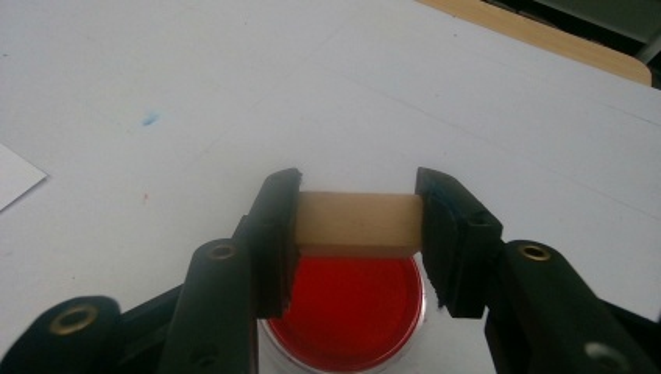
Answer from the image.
| the point at [337, 56] camera range | 28 centimeters |
| estimated depth of the point at [69, 167] | 19 centimeters |
| sensor-to-point at [555, 203] distance | 22 centimeters |
| depth of the point at [67, 25] | 26 centimeters |
| the point at [67, 25] to the point at [306, 335] dist | 30 centimeters |
